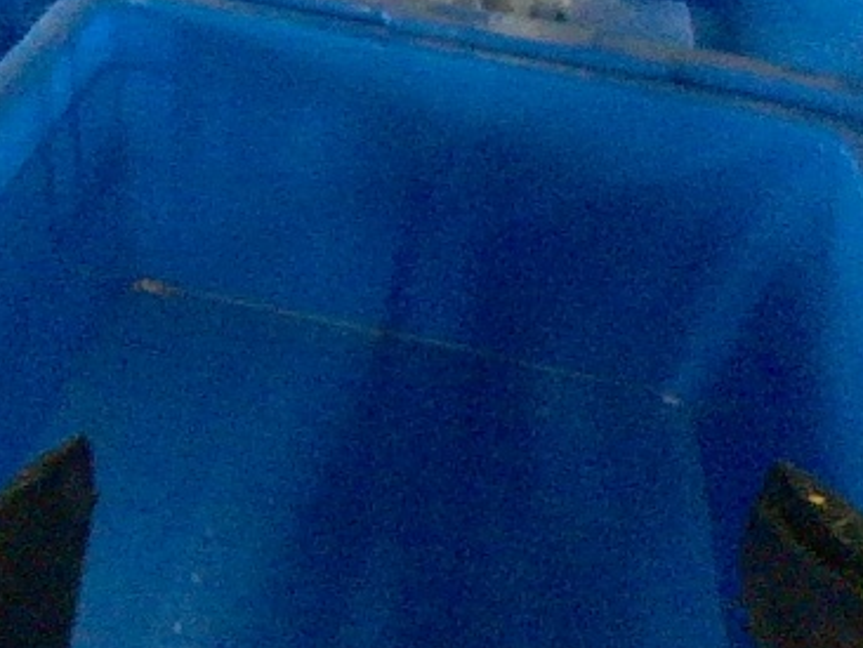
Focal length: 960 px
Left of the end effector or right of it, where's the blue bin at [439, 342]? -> I'd say right.
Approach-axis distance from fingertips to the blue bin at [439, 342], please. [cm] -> Roughly 31.5cm.
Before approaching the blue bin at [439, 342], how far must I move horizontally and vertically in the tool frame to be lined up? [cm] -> Move 4.4cm to the right and 19.6cm down.
